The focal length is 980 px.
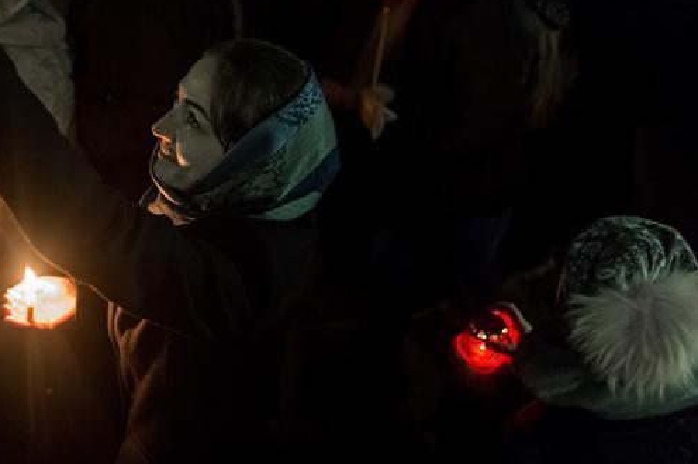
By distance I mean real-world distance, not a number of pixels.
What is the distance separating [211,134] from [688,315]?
1021 millimetres

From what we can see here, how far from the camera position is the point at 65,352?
2695 mm

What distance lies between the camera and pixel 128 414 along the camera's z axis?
2371mm

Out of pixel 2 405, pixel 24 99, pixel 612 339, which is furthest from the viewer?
pixel 2 405

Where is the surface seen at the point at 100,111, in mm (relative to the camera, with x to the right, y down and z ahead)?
(-859, -416, 3337)

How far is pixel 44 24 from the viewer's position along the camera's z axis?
276 cm

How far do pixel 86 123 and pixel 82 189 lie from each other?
174cm

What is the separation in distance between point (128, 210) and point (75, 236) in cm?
11

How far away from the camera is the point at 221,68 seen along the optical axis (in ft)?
6.51

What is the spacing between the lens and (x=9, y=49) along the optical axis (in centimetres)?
266

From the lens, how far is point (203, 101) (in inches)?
78.3

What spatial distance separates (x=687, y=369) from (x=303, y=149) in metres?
0.88

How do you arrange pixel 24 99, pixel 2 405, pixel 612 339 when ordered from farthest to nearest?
pixel 2 405 → pixel 612 339 → pixel 24 99

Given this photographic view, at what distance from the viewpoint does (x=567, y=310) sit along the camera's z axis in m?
2.14

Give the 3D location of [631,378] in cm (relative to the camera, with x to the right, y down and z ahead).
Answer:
(55, 29, 199)

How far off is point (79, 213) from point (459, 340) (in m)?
1.33

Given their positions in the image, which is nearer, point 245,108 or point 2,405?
point 245,108

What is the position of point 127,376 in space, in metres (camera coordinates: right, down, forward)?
(-0.51, 0.33, 2.28)

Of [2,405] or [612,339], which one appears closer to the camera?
[612,339]

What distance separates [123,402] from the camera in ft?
8.15

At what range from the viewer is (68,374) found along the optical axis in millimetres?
2752

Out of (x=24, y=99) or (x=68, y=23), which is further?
(x=68, y=23)

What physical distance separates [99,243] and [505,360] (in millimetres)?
1347
